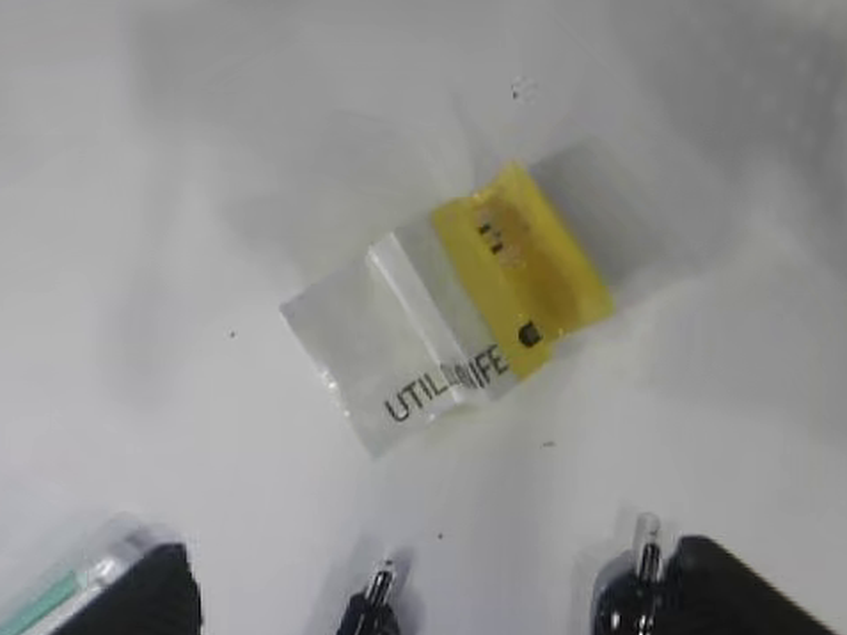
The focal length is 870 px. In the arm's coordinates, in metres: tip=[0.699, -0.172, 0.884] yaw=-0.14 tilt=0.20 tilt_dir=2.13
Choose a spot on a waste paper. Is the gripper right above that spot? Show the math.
Waste paper: at (450, 309)
Where the gripper would land: (458, 413)
Gap right in the picture ≈ -0.002 m
Gap up in the picture ≈ 0.025 m
Picture right, in the arm's axes = (cos(yaw), sin(yaw)) = (cos(-0.14), sin(-0.14)) = (0.990, -0.140)
Picture up, in the arm's axes = (-sin(yaw), cos(yaw)) = (0.140, 0.990)
Move = gap right * picture right + gap up * picture up = -0.002 * (0.990, -0.140) + 0.025 * (0.140, 0.990) = (0.002, 0.025) m
Goal = tip + move = (0.699, -0.172) + (0.002, 0.025) = (0.701, -0.147) m
Length of the move = sqrt(0.002^2 + 0.025^2) = 0.025 m
Lined up (within 0.02 m)? 0.025 >= 0.02, so no
